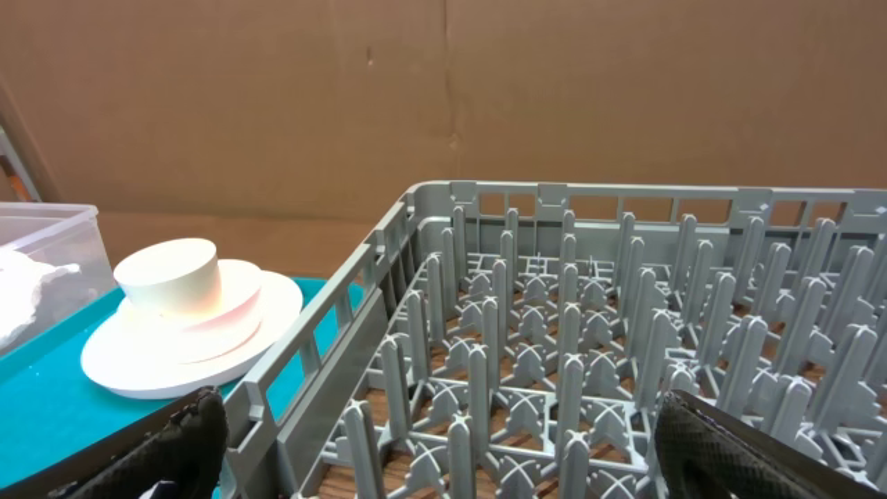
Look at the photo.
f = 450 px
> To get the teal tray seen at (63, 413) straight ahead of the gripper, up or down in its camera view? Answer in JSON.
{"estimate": "down"}
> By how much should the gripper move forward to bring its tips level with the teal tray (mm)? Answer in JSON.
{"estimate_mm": 190}
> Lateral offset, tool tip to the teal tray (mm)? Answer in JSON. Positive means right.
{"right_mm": -297}
